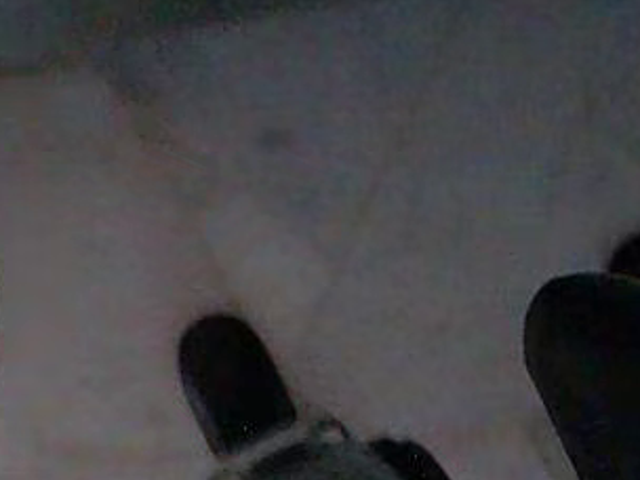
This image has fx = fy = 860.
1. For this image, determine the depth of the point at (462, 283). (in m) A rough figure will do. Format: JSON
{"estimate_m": 0.65}
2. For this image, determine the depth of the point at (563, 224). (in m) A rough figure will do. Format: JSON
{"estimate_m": 0.66}
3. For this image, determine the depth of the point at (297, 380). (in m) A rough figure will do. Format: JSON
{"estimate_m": 0.65}
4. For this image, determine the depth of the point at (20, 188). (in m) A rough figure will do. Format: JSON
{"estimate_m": 0.62}
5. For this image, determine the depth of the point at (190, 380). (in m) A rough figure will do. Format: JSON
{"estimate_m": 0.62}
